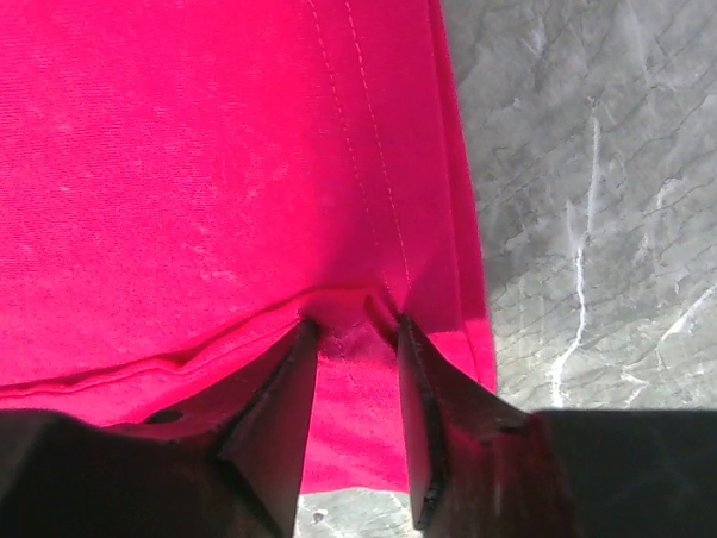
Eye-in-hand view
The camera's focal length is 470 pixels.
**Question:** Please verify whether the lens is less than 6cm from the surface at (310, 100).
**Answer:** No

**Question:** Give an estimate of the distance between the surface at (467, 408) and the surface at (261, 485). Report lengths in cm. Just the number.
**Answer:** 3.6

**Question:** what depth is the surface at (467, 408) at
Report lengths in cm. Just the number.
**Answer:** 7.8

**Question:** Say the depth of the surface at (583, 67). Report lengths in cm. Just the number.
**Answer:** 9.3

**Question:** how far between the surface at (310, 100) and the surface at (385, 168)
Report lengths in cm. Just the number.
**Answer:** 2.3

